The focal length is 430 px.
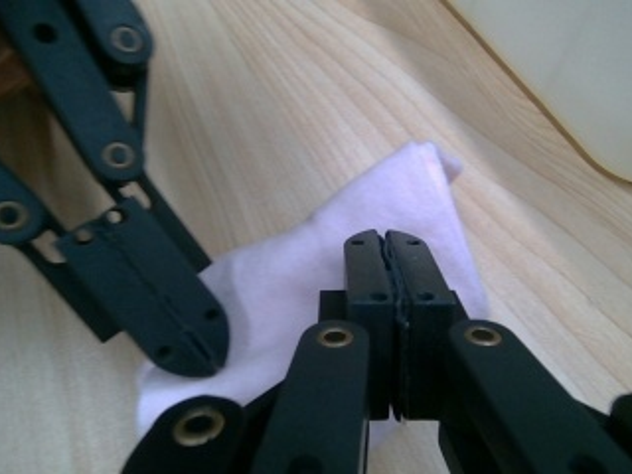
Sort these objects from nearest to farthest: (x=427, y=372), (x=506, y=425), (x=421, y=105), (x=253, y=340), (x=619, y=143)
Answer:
(x=506, y=425) < (x=427, y=372) < (x=253, y=340) < (x=619, y=143) < (x=421, y=105)

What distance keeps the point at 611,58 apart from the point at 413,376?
0.137 metres

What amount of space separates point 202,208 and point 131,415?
6.6 cm

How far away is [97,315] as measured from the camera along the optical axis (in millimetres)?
90

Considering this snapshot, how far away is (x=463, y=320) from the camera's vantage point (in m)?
0.062

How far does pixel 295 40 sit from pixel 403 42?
0.165ft

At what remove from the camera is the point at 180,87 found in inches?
6.97

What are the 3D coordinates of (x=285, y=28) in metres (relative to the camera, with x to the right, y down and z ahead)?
(-0.014, -0.097, 0.200)

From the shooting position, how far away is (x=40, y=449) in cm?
10.9

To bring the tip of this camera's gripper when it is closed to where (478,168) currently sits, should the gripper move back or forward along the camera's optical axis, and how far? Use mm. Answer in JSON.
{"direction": "forward", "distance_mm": 48}

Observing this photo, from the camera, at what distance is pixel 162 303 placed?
8.9 centimetres

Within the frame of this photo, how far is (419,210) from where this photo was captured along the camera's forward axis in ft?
0.335

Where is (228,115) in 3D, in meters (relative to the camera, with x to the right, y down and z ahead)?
(-0.034, -0.047, 0.170)

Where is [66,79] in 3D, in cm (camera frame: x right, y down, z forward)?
(-4.5, -2.9, 8.1)

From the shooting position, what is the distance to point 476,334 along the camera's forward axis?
0.200 ft

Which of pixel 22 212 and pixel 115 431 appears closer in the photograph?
pixel 22 212

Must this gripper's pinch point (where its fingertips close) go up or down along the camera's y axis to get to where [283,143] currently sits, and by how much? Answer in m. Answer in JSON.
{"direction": "up", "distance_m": 0.042}

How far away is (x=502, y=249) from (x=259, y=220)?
0.083 metres

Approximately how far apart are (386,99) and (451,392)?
140mm

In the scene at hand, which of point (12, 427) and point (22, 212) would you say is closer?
point (22, 212)

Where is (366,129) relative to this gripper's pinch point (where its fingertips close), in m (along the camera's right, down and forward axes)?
(0.004, -0.049, 0.057)

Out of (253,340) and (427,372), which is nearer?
(427,372)

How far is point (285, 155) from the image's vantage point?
16.0 cm

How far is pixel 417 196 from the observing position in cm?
10.3

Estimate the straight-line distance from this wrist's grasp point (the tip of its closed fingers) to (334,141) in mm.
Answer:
69

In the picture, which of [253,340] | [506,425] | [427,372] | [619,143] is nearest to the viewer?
[506,425]

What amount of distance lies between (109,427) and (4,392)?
0.030 m
